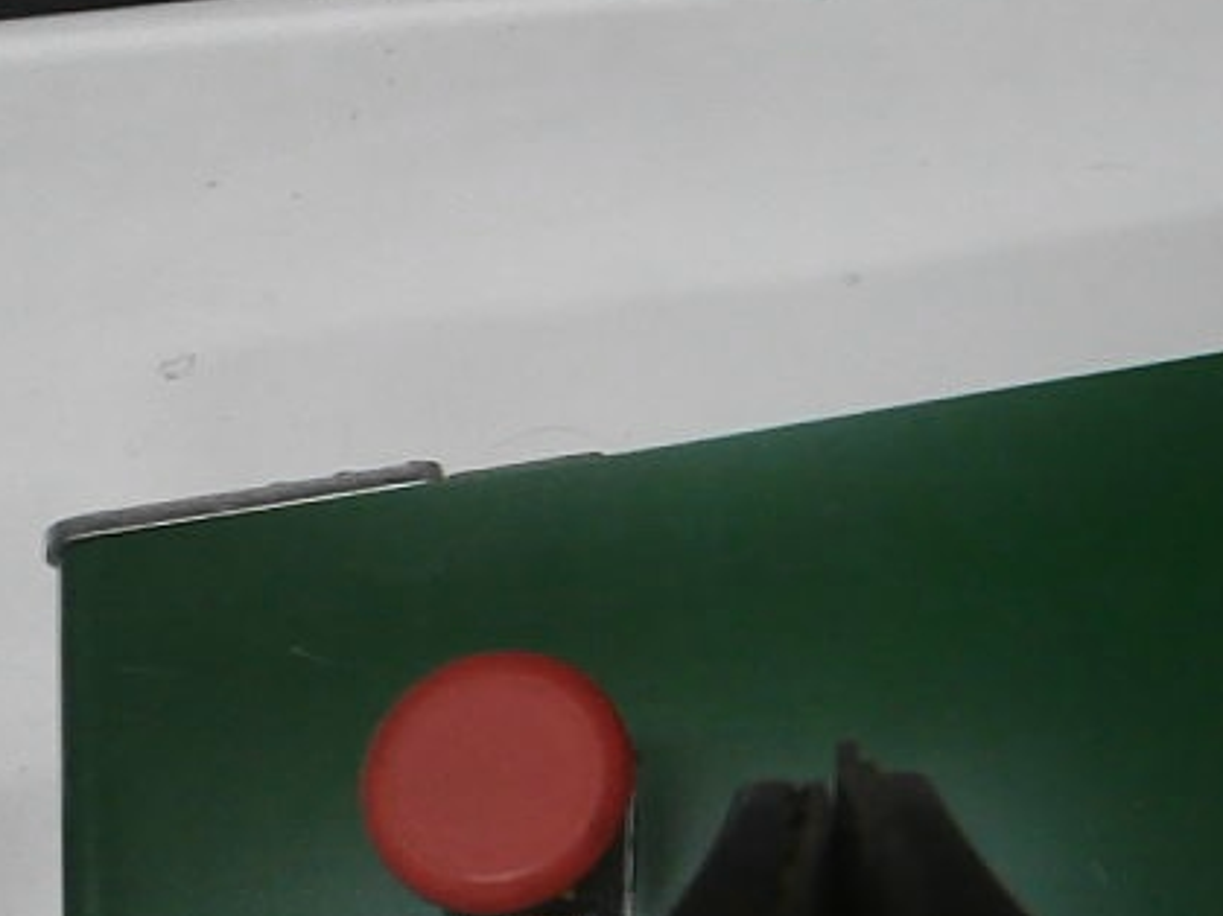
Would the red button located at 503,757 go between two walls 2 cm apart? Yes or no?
no
